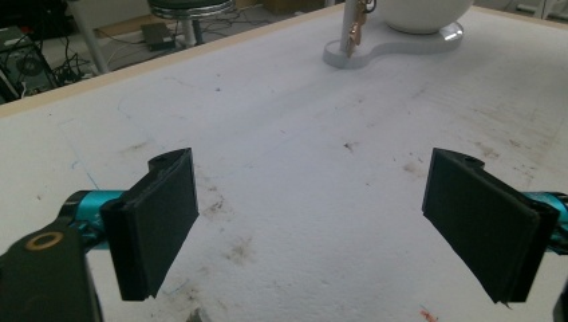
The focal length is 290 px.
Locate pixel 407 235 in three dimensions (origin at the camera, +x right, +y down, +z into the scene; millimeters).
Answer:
(78, 47, 182)

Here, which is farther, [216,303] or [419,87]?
[419,87]

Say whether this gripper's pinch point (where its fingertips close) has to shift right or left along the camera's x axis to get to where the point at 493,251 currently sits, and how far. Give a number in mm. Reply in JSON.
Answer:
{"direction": "right", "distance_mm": 43}

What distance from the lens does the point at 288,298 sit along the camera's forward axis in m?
0.153

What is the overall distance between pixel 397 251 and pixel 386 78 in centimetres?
22.7

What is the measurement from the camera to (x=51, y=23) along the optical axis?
6.528ft

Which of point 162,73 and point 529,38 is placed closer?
point 162,73

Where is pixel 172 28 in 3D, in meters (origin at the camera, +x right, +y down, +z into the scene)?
(-0.822, -0.969, 2.121)

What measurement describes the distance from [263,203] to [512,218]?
0.491 ft

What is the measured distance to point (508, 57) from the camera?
0.386 m

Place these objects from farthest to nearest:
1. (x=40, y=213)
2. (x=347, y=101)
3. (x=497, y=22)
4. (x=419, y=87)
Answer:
(x=497, y=22)
(x=419, y=87)
(x=347, y=101)
(x=40, y=213)

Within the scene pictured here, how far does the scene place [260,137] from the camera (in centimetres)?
25.4

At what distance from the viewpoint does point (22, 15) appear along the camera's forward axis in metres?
1.869

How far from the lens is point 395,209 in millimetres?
196

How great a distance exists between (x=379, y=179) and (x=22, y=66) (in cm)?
155.6

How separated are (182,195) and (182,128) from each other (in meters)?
0.186

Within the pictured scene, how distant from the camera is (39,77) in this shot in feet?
4.040

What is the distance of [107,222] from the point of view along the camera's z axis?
65 millimetres

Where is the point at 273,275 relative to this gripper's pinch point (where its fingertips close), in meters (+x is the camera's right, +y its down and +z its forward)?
(-0.015, 0.057, 0.049)

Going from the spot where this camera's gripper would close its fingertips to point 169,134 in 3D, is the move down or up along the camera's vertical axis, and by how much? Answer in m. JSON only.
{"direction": "up", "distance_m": 0.030}

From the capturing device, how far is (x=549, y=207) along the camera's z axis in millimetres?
64

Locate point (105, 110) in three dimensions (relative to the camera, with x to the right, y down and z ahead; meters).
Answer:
(-0.175, -0.049, 0.282)

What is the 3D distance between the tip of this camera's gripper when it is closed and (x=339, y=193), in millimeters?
99

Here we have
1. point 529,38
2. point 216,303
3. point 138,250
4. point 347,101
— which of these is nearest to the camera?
point 138,250

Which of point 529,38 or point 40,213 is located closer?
point 40,213

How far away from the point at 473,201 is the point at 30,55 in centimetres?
162.1

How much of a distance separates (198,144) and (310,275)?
144mm
